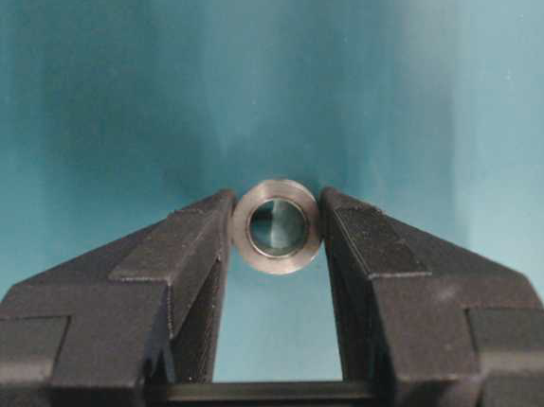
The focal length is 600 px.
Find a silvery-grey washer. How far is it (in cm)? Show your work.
Location: (289, 191)
Edge pixels: (273, 179), (279, 274)
Size in the image = √((279 − 273)² + (274 − 179)²) = 95 px
True size ≈ 2.4 cm
Distance = focal length × true size / size in the image = 600 × 2.4 / 95 = 15.2 cm
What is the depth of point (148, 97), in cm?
16.0
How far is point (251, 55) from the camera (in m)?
0.160
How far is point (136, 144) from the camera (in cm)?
16.1
